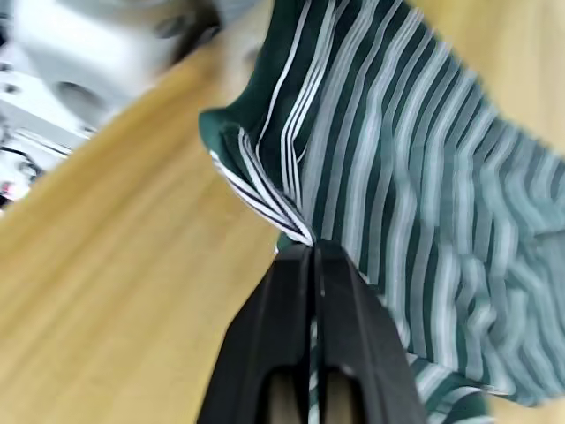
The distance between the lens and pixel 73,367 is 5 inches.
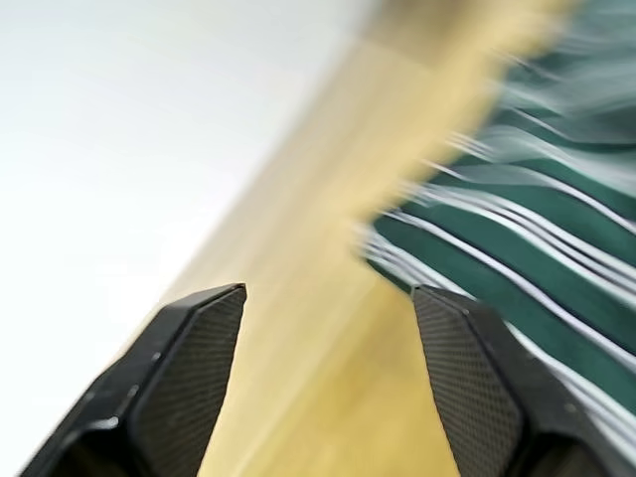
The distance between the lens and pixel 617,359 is 4 inches.
